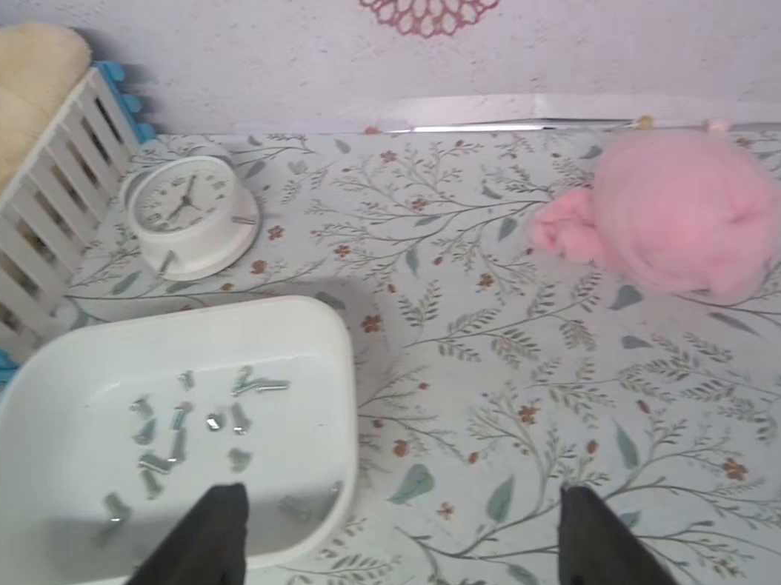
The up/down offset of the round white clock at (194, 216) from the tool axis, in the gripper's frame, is 103mm down.
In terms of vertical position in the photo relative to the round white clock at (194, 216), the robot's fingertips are further down.
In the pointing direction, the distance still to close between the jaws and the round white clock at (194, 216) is 351mm.
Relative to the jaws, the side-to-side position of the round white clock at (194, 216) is 191mm to the left.
